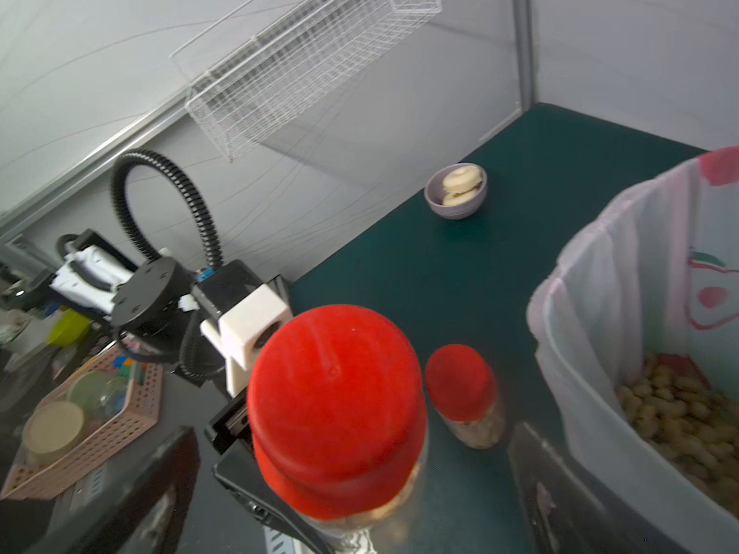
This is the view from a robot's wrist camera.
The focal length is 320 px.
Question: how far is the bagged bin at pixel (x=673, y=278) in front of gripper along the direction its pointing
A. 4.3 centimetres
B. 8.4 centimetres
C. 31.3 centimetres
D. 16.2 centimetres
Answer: D. 16.2 centimetres

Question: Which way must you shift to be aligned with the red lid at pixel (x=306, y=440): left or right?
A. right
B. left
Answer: B. left

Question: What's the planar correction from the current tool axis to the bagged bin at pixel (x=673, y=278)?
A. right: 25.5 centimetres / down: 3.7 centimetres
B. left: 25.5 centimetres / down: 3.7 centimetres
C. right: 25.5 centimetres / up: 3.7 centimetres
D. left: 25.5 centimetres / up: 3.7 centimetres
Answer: A. right: 25.5 centimetres / down: 3.7 centimetres

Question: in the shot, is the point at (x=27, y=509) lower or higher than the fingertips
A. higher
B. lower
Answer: B. lower

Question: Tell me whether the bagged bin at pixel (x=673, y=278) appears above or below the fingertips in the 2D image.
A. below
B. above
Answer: B. above

